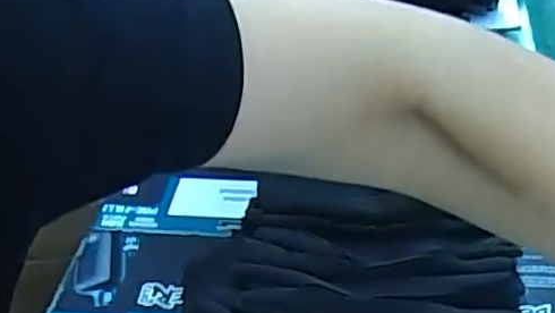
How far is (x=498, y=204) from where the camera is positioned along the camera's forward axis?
25.8 centimetres

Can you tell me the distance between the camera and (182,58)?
0.691 ft

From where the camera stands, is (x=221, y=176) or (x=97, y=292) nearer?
(x=97, y=292)

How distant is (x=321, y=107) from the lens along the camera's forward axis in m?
0.253

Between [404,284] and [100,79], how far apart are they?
0.873 ft

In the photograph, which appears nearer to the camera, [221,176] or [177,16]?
[177,16]

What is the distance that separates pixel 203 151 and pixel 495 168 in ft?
0.337

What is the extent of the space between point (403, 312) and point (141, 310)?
17.1 centimetres

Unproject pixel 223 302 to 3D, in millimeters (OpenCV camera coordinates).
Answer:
(-32, 87, 420)

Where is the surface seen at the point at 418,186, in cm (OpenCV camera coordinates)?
(5.7, 1.2, 27.9)

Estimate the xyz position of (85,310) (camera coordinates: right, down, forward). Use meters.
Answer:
(-0.124, 0.099, 0.461)

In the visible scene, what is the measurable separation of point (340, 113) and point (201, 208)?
289 millimetres

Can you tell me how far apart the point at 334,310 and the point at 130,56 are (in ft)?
0.813

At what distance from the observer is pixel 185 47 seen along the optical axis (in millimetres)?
210

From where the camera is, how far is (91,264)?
491mm

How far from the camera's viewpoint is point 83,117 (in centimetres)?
20.7

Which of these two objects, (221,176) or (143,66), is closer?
(143,66)

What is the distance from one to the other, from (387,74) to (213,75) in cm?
7.3

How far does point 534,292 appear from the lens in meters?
0.446

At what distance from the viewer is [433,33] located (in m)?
0.260

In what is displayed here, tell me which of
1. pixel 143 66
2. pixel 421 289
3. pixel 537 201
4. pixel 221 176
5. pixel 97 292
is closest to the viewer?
pixel 143 66

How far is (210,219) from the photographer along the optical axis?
0.517 meters

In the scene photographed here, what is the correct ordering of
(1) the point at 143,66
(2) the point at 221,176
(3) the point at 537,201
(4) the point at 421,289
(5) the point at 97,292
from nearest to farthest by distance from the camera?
(1) the point at 143,66 < (3) the point at 537,201 < (4) the point at 421,289 < (5) the point at 97,292 < (2) the point at 221,176
